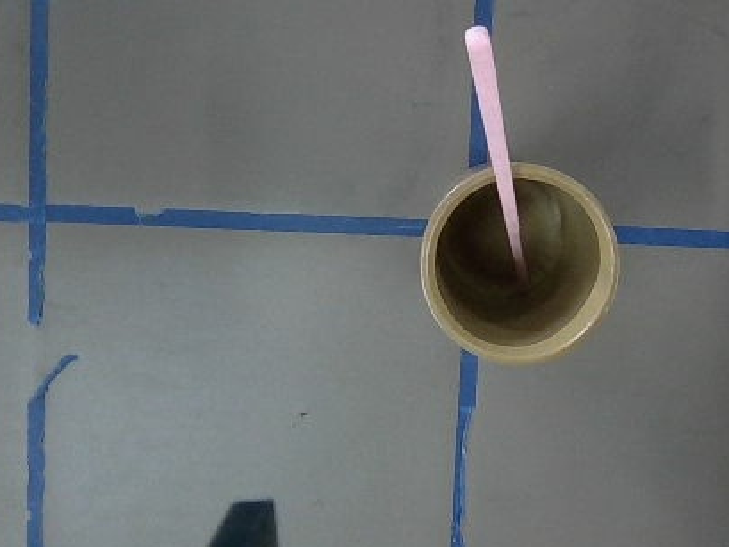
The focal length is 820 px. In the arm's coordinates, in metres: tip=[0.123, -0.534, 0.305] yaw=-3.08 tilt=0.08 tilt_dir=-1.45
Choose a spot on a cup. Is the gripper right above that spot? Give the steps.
Cup: pixel (514, 321)
Spot straight below the gripper: (497, 351)
Gap right in the picture ≈ 0.010 m
Gap up in the picture ≈ 0.003 m
Picture right, in the arm's axes = (cos(yaw), sin(yaw)) = (cos(-3.08), sin(-3.08)) = (-0.998, -0.062)
Picture up, in the arm's axes = (-sin(yaw), cos(yaw)) = (0.062, -0.998)
Move = gap right × picture right + gap up × picture up = 0.010 × (-0.998, -0.062) + 0.003 × (0.062, -0.998) = (-0.010, -0.004) m
New position = tip + move = (0.123, -0.534) + (-0.010, -0.004) = (0.113, -0.538) m
Distance to move = √((-0.010)² + (-0.004)²) = 0.011 m
Lined up (within 0.02 m)? 0.011 < 0.02, so yes
